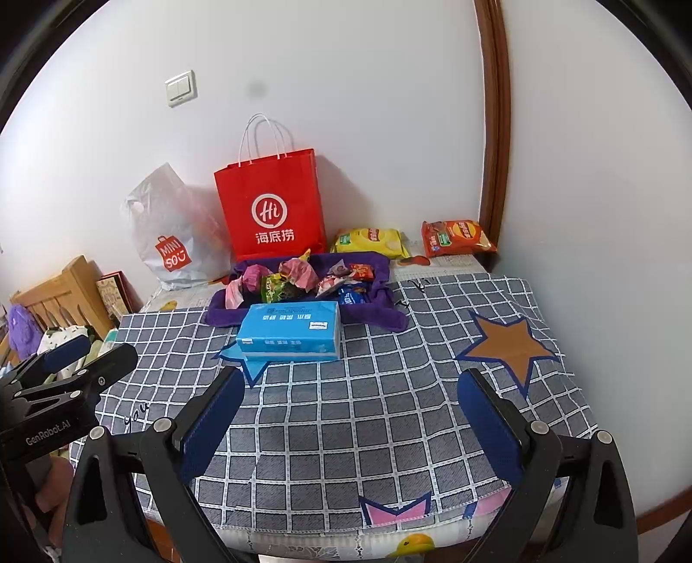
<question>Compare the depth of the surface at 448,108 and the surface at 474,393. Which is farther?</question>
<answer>The surface at 448,108</answer>
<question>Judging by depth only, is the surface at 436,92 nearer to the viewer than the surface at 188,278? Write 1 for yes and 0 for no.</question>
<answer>1</answer>
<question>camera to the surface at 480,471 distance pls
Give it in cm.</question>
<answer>About 22.8 centimetres</answer>
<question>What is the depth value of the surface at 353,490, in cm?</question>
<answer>About 23.8 centimetres</answer>
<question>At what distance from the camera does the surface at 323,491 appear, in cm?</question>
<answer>About 23.7 centimetres</answer>
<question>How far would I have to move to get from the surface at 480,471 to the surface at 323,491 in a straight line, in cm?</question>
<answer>About 17.9 centimetres</answer>
